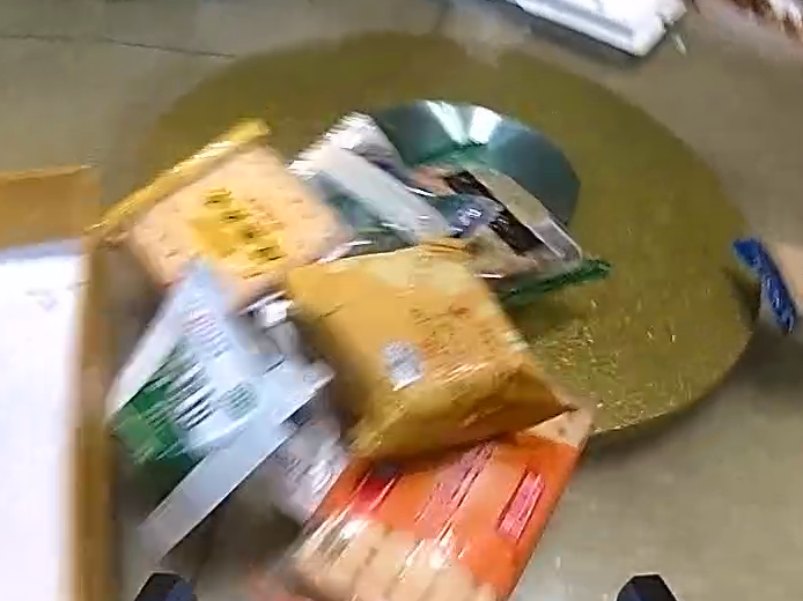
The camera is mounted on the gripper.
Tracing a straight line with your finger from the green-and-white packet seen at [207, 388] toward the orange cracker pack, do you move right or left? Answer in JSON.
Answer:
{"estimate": "right"}
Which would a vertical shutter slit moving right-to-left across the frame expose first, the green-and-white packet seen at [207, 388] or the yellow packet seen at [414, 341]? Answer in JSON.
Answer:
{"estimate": "the yellow packet"}
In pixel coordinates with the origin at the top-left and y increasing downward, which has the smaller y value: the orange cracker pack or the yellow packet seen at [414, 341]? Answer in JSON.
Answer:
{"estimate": "the yellow packet"}
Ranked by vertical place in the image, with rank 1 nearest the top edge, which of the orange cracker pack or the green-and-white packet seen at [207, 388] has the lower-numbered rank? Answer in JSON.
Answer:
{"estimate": "the green-and-white packet"}
